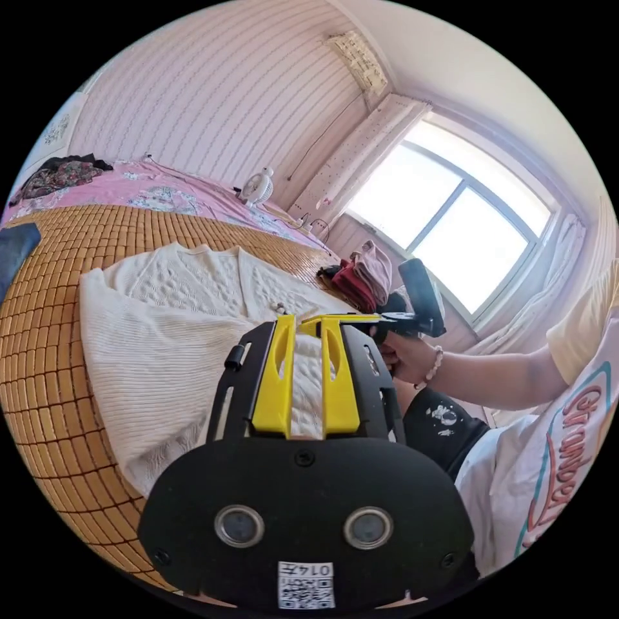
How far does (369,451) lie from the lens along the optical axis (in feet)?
0.153

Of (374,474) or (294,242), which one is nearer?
(374,474)

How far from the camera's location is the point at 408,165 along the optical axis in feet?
4.426

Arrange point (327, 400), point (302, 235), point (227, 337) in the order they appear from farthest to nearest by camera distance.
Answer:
point (302, 235)
point (227, 337)
point (327, 400)

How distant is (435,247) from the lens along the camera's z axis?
4.723ft

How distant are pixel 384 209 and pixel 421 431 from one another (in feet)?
6.309

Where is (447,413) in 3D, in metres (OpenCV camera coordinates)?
(0.319, 0.228, 0.318)

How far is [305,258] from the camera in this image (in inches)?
31.83

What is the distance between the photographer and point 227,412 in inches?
2.45

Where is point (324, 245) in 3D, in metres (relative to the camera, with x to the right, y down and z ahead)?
(0.095, -0.535, 1.319)

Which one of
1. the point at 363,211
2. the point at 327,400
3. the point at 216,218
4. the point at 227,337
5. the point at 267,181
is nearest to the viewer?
the point at 327,400

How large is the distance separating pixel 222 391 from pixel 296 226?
1.344 m

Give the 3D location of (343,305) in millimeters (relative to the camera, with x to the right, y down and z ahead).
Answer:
(116, -38, 639)

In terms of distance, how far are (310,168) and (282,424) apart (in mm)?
2271

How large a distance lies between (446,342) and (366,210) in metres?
1.561

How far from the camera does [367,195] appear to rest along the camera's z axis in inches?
64.36

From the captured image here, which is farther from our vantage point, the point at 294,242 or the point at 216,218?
the point at 294,242

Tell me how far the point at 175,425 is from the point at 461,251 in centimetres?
209.2

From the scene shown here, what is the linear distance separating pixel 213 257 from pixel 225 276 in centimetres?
6.3

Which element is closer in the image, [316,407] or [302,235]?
[316,407]

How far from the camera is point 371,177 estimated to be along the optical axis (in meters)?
1.521

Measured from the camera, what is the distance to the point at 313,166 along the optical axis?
1601 mm

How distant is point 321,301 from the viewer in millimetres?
544
